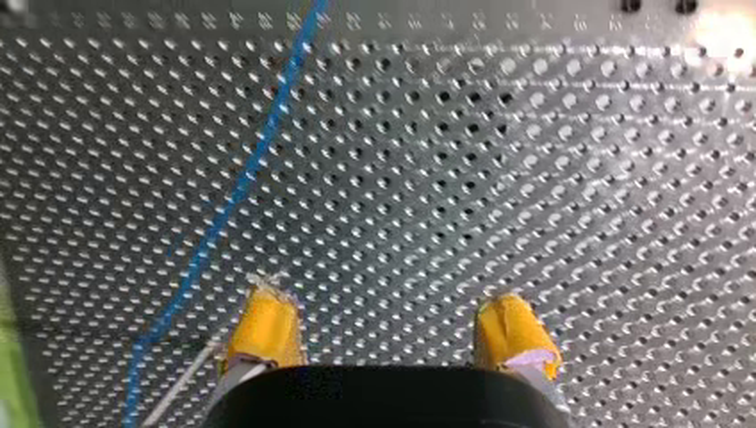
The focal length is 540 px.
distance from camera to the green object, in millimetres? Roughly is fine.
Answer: 558 mm
